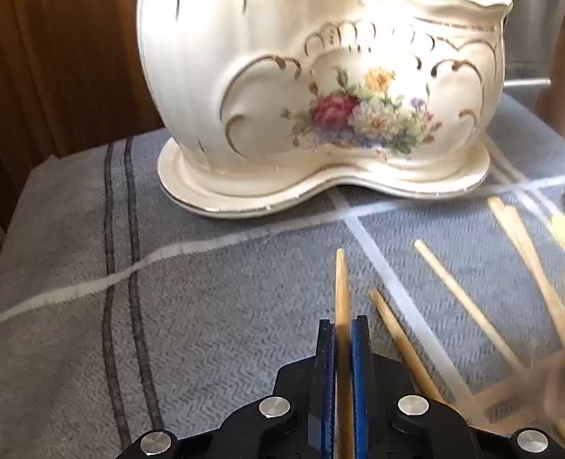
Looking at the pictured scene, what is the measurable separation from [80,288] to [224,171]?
0.304ft

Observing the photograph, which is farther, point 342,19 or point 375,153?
point 375,153

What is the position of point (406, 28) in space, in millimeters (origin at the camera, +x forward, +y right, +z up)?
(129, 45, 79)

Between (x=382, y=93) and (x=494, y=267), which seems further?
(x=494, y=267)

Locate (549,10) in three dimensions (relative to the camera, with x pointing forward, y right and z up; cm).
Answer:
(52.6, 50.1, 44.4)

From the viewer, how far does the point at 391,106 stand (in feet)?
0.489

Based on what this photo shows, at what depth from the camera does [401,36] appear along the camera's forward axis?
0.131m

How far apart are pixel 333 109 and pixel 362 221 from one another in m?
0.067

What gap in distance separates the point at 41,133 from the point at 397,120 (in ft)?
1.420

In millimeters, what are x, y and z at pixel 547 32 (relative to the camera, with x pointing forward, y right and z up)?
(567, 517, 412)

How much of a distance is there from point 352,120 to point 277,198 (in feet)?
0.160

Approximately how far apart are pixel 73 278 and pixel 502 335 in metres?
0.208

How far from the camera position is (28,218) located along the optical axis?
21.0 centimetres

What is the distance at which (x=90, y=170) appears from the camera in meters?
0.234

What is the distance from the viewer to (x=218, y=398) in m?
0.135

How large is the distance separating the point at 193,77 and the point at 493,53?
0.405ft

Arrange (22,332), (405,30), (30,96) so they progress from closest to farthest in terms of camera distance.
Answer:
(405,30) < (22,332) < (30,96)

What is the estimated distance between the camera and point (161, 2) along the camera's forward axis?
0.383 feet

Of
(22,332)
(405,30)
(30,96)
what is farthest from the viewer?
(30,96)

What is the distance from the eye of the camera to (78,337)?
0.501ft

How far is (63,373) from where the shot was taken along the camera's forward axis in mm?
140

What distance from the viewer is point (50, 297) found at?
0.168 metres

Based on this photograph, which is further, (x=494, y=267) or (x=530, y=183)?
(x=530, y=183)
